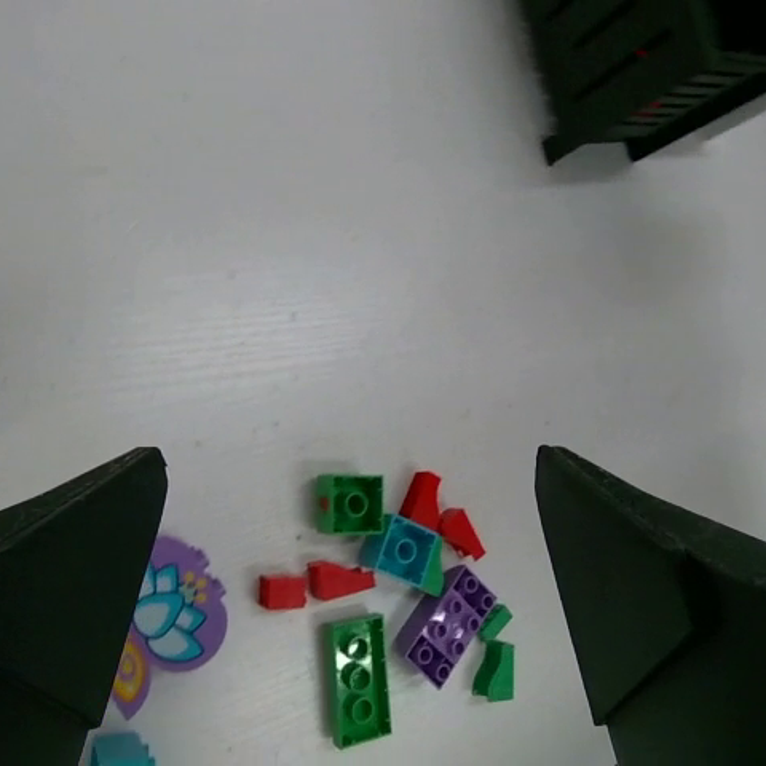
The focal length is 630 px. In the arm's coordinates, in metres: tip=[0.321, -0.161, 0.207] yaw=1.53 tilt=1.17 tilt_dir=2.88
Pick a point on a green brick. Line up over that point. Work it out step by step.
Green brick: at (356, 655)
Spot straight below the gripper: (187, 500)
Error right in the image ≈ 0.094 m
Error up in the image ≈ -0.080 m
Image right, in the arm's axes = (cos(yaw), sin(yaw)) = (cos(1.53), sin(1.53)) = (0.041, 0.999)
Image up, in the arm's axes = (-sin(yaw), cos(yaw)) = (-0.999, 0.041)
Move = error right · image right + error up · image up = 0.094 · (0.041, 0.999) + (-0.080) · (-0.999, 0.041) = (0.084, 0.091) m
New position = tip + move = (0.321, -0.161) + (0.084, 0.091) = (0.405, -0.070) m
Length of the move = √(0.084² + 0.091²) = 0.124 m
Lined up to begin with (within 0.02 m)? 0.124 ≥ 0.02, so no
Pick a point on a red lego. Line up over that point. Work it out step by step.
Red lego: at (331, 581)
Spot straight below the gripper: (187, 500)
Error right in the image ≈ 0.075 m
Error up in the image ≈ -0.041 m
Image right, in the arm's axes = (cos(yaw), sin(yaw)) = (cos(1.53), sin(1.53)) = (0.041, 0.999)
Image up, in the arm's axes = (-sin(yaw), cos(yaw)) = (-0.999, 0.041)
Move = error right · image right + error up · image up = 0.075 · (0.041, 0.999) + (-0.041) · (-0.999, 0.041) = (0.044, 0.073) m
New position = tip + move = (0.321, -0.161) + (0.044, 0.073) = (0.365, -0.088) m
Length of the move = √(0.044² + 0.073²) = 0.085 m
Lined up to begin with (within 0.02 m)? 0.085 ≥ 0.02, so no
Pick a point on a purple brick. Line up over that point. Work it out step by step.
Purple brick: at (441, 626)
Spot straight below the gripper: (187, 500)
Error right in the image ≈ 0.142 m
Error up in the image ≈ -0.067 m
Image right, in the arm's axes = (cos(yaw), sin(yaw)) = (cos(1.53), sin(1.53)) = (0.041, 0.999)
Image up, in the arm's axes = (-sin(yaw), cos(yaw)) = (-0.999, 0.041)
Move = error right · image right + error up · image up = 0.142 · (0.041, 0.999) + (-0.067) · (-0.999, 0.041) = (0.073, 0.139) m
New position = tip + move = (0.321, -0.161) + (0.073, 0.139) = (0.394, -0.022) m
Length of the move = √(0.073² + 0.139²) = 0.157 m
Lined up to begin with (within 0.02 m)? 0.157 ≥ 0.02, so no
